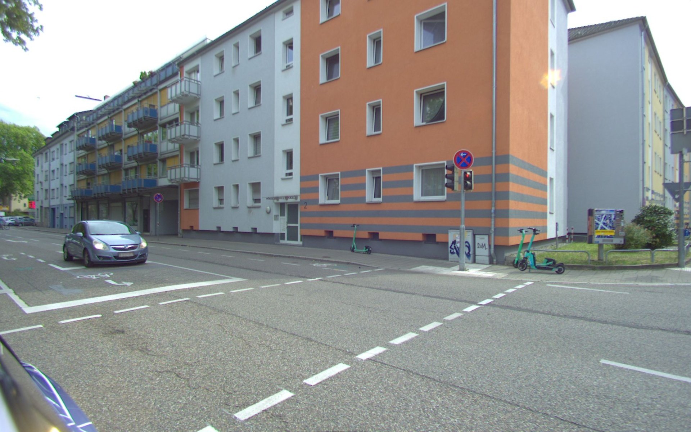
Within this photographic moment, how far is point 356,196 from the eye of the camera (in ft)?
50.2

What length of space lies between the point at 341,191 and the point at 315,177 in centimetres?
184

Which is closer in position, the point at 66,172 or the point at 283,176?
the point at 283,176

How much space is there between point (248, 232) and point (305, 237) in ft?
14.8

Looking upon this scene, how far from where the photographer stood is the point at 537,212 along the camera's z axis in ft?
45.2

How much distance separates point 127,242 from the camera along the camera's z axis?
11335 millimetres

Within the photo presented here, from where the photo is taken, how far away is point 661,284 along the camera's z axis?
8503 millimetres

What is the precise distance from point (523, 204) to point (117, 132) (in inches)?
1407

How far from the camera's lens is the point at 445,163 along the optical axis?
13.0 metres

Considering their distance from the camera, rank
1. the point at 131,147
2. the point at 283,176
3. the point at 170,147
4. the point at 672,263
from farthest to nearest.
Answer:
the point at 131,147 → the point at 170,147 → the point at 283,176 → the point at 672,263

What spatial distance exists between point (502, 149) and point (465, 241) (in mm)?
3078

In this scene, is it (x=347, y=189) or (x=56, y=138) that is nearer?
(x=347, y=189)

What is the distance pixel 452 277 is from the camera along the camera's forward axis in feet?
31.5

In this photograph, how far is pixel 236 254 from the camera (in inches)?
670

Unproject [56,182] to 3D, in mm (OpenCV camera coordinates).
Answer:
(-41156, -4590, 52135)

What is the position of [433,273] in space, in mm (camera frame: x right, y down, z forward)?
(2741, 1683, 10573)

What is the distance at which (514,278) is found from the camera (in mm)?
9502

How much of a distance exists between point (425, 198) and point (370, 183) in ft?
8.60

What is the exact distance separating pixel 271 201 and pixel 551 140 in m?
13.7

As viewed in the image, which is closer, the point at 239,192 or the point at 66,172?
the point at 239,192

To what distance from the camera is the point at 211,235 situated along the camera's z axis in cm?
2347

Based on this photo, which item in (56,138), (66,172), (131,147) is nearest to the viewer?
(131,147)

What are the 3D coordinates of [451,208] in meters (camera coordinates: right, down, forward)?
(3.88, -0.22, 12.51)
